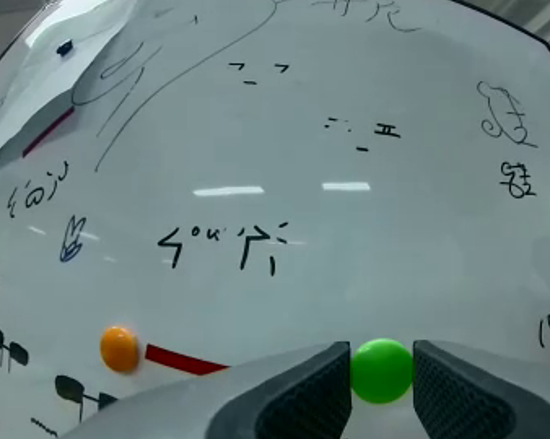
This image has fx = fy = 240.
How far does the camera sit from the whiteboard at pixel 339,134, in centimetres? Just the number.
20
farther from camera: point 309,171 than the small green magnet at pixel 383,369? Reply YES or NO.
YES
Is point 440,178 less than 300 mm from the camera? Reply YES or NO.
YES
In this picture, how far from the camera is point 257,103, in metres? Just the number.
0.22
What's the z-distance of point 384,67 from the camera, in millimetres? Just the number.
223
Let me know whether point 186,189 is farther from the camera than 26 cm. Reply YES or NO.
NO
